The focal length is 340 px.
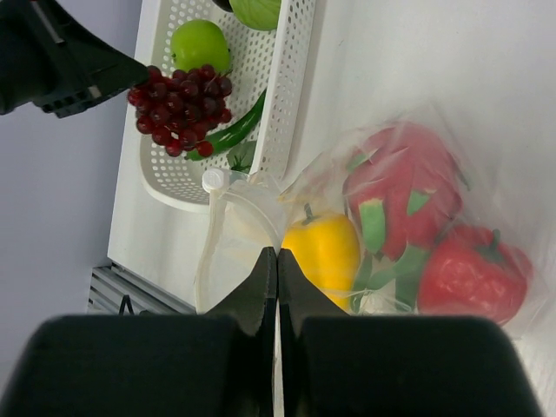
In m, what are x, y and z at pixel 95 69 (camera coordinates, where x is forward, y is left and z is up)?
(0.287, 0.158, 0.121)

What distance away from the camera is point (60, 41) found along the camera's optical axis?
0.26 meters

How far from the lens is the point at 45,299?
2.232 ft

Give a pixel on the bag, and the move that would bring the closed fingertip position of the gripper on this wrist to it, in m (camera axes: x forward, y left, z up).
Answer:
(334, 161), offset (0.244, -0.062, 0.078)

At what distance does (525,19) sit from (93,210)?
2.503 ft

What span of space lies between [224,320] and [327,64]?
0.42 meters

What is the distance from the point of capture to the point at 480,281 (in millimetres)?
247

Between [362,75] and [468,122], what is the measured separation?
0.415ft

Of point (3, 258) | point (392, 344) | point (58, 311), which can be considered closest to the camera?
point (392, 344)

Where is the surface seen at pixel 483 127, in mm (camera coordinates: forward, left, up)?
(308, -185, 78)

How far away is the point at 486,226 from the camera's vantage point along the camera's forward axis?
0.996 ft

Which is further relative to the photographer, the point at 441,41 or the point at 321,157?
the point at 321,157

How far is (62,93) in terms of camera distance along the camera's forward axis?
27.4 centimetres

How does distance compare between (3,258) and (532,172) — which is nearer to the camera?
(532,172)

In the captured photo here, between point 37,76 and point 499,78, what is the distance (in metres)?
0.38

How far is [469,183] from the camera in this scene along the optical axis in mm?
313

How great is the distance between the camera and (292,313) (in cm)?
7.9

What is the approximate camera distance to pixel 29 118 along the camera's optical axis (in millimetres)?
596

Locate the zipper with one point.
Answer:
[208, 235]
